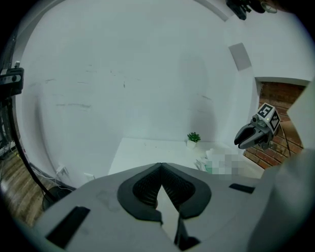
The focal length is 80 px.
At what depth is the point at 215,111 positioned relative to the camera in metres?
0.46

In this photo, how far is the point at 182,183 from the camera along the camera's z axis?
59 millimetres

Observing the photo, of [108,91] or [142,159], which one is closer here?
[142,159]

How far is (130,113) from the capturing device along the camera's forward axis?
34.9 cm

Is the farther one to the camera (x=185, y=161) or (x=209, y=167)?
(x=185, y=161)

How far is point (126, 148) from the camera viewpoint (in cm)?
29.4

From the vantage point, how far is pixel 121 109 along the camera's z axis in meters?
0.33

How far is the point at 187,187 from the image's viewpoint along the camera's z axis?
5.4 cm

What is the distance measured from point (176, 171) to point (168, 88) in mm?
366

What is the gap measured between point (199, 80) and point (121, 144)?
0.53 metres

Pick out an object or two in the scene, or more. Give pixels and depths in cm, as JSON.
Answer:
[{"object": "pack", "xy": [208, 159], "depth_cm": 24.9}]

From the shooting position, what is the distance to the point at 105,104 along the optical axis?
310 millimetres

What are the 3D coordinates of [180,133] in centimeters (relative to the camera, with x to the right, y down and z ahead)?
(13.1, 4.3, 43.7)

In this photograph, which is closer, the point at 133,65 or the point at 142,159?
the point at 142,159

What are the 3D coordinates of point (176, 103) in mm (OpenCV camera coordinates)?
(100, -116, 385)

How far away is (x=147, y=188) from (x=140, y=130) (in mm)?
329

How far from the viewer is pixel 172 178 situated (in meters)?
0.07

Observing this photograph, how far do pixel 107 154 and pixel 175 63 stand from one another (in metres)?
0.61
